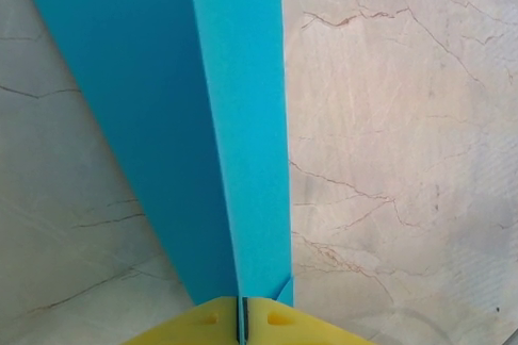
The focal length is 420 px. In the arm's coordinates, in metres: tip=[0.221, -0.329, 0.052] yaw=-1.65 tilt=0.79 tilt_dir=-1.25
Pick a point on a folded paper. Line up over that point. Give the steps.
Folded paper: pixel (225, 119)
Where the gripper would land: (158, 272)
Offset right in the picture ~ 0.023 m
Offset up in the picture ~ 0.042 m
Picture right, in the arm's axes = (cos(yaw), sin(yaw)) = (cos(-1.65), sin(-1.65)) = (-0.079, -0.997)
Picture up, in the arm's axes = (-sin(yaw), cos(yaw)) = (0.997, -0.079)
Move = offset right * picture right + offset up * picture up = 0.023 * (-0.079, -0.997) + 0.042 * (0.997, -0.079) = (0.040, -0.026) m
Target = tip + move = (0.221, -0.329) + (0.040, -0.026) = (0.261, -0.355) m
Distance to move = sqrt(0.040**2 + (-0.026)**2) = 0.048 m
Lined up before moving (within 0.02 m)? 0.048 >= 0.02, so no
